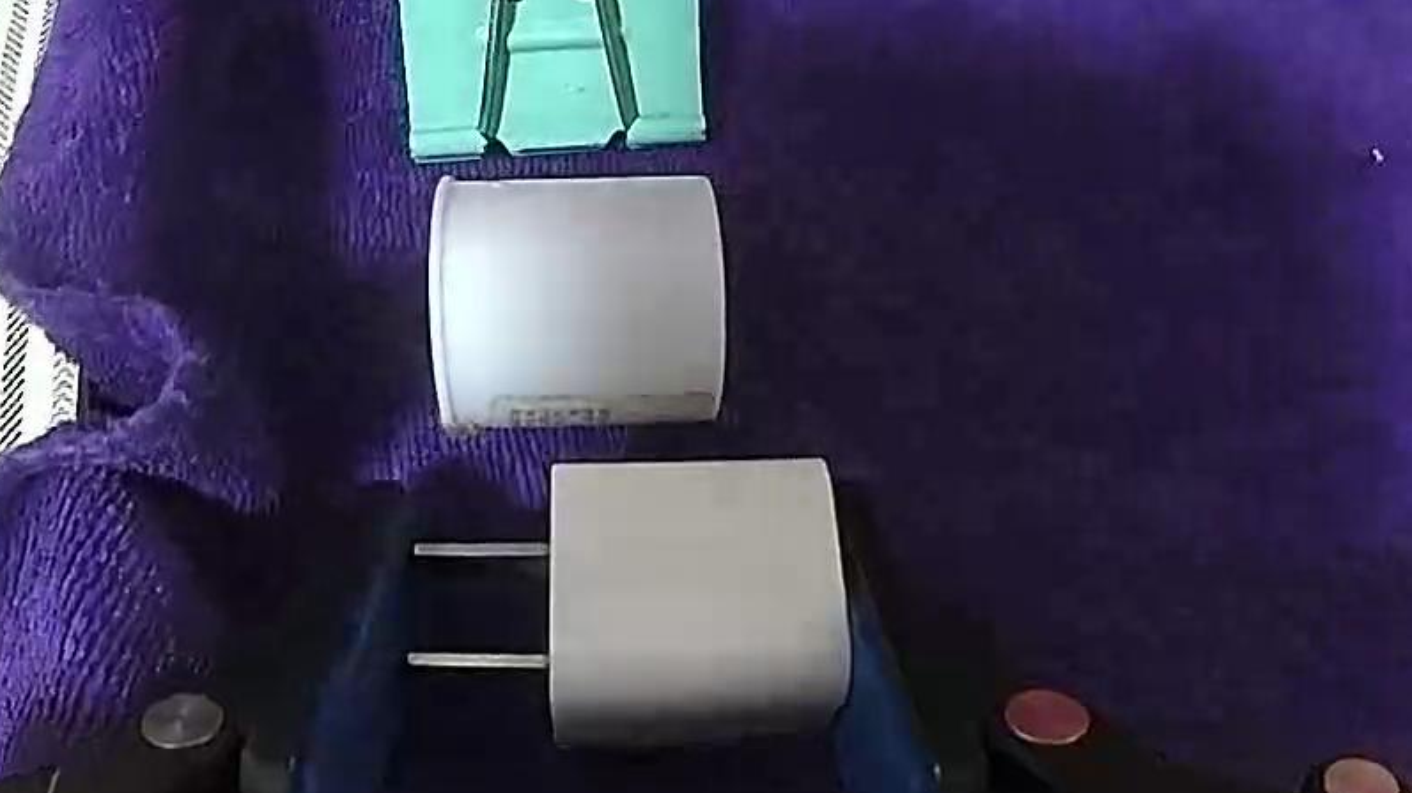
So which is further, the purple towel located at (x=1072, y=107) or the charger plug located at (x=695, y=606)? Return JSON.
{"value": "purple towel"}
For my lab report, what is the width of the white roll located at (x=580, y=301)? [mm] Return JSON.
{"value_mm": 31}
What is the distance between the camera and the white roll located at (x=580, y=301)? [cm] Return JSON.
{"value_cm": 11.2}
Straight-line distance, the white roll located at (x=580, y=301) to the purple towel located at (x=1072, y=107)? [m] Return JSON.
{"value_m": 0.092}
